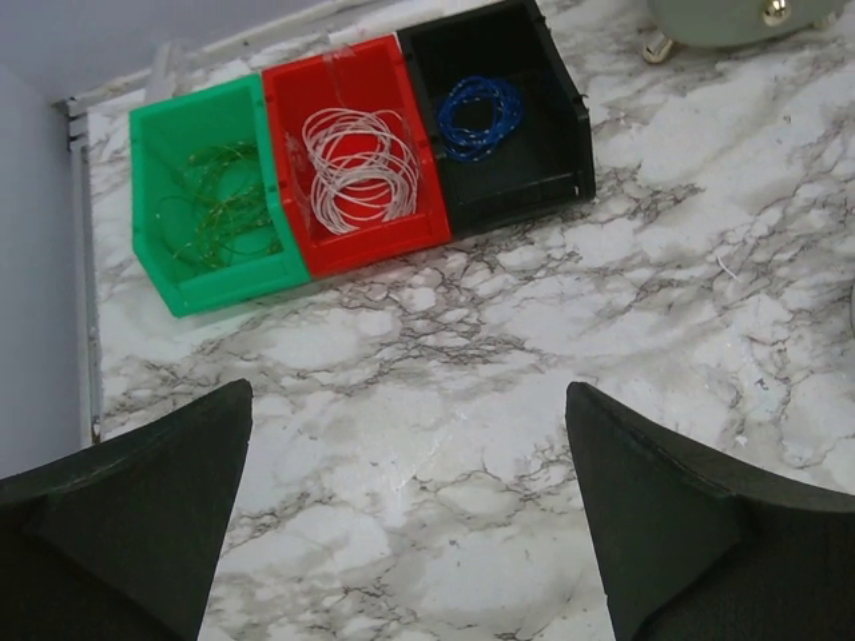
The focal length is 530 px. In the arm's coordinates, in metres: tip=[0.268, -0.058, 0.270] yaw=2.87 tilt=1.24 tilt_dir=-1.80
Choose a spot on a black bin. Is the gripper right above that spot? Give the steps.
Black bin: at (476, 34)
Going straight down, the gripper lands at: (467, 474)
Error right in the picture ≈ 0.023 m
Error up in the picture ≈ 0.366 m
Picture right, in the arm's axes = (cos(yaw), sin(yaw)) = (cos(2.87), sin(2.87)) = (-0.963, 0.268)
Picture up, in the arm's axes = (-sin(yaw), cos(yaw)) = (-0.268, -0.963)
Move = error right × picture right + error up × picture up = 0.023 × (-0.963, 0.268) + 0.366 × (-0.268, -0.963) = (-0.120, -0.346) m
Goal = tip + move = (0.268, -0.058) + (-0.120, -0.346) = (0.148, -0.404) m
Length of the move = √((-0.120)² + (-0.346)²) = 0.366 m
Lined up (within 0.02 m)? 0.366 ≥ 0.02, so no
